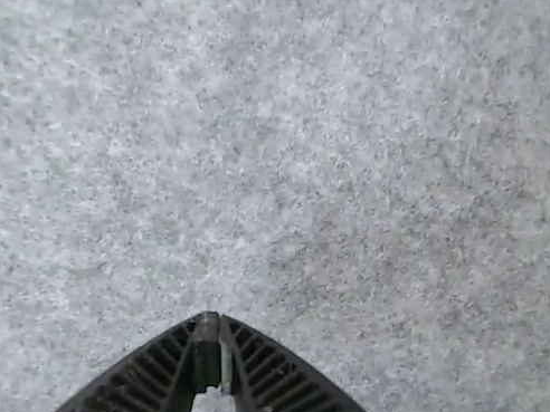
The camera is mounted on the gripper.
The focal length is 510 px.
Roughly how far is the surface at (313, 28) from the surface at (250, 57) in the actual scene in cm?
2.0 centimeters

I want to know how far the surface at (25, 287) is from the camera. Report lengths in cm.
14.9 centimeters

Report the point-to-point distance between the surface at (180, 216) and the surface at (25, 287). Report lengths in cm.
5.2 centimeters

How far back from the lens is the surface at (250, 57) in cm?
15.3 centimeters

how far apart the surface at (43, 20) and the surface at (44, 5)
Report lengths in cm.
0.4 centimeters

